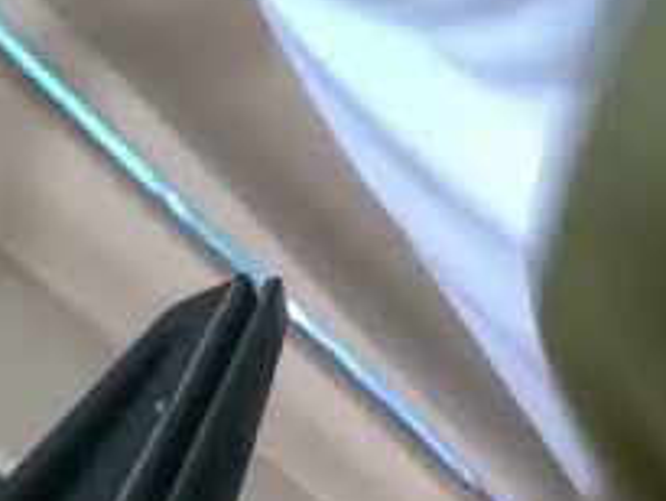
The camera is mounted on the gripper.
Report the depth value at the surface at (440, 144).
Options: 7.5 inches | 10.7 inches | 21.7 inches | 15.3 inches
21.7 inches
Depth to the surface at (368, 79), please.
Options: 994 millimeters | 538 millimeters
538 millimeters
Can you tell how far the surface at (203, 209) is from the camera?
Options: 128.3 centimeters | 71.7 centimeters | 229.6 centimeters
71.7 centimeters
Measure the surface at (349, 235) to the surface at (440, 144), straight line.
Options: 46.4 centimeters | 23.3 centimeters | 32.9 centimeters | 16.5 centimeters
23.3 centimeters
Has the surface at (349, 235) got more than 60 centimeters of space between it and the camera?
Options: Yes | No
Yes
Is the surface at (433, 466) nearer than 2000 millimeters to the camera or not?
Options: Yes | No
Yes
